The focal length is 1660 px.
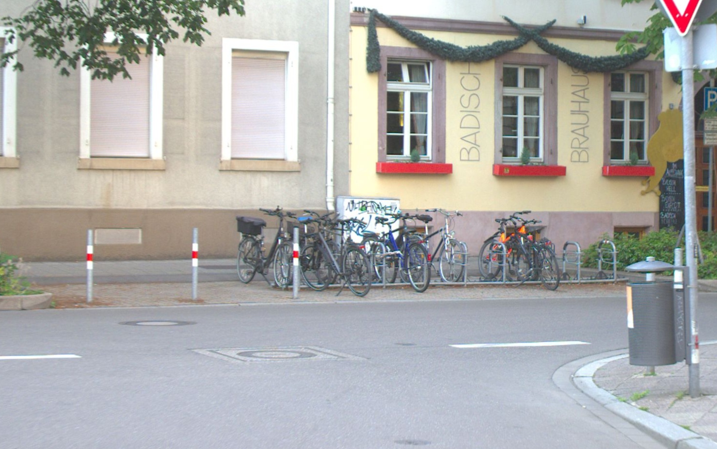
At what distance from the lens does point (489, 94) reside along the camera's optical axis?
30990 mm

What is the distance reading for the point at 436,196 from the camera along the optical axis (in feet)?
100

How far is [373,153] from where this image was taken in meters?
30.0

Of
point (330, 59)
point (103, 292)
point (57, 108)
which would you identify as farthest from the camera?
point (330, 59)

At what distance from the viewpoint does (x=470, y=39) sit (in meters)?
30.8

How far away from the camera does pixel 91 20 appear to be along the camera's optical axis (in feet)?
77.1

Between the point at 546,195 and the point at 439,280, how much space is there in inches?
268

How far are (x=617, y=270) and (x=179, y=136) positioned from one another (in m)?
7.79

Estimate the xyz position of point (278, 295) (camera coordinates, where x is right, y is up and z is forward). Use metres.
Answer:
(-1.11, -0.98, 23.22)

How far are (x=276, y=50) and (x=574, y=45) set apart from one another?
6177 mm

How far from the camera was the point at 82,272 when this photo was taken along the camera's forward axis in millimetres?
25921

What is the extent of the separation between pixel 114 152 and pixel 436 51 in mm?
6356

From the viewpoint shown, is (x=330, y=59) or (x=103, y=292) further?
(x=330, y=59)

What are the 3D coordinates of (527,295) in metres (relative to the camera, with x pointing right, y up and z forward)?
(2.48, -1.04, 24.36)

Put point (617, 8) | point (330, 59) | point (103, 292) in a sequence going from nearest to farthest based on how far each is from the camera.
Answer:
point (103, 292) → point (330, 59) → point (617, 8)

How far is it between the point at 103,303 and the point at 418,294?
487 centimetres

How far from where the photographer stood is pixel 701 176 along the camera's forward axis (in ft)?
122

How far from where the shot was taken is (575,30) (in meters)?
31.7

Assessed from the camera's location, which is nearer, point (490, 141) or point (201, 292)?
point (201, 292)

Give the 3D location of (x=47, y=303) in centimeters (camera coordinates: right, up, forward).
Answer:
(-387, -98, 2077)

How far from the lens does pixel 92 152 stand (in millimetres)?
27742

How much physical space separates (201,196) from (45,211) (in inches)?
108
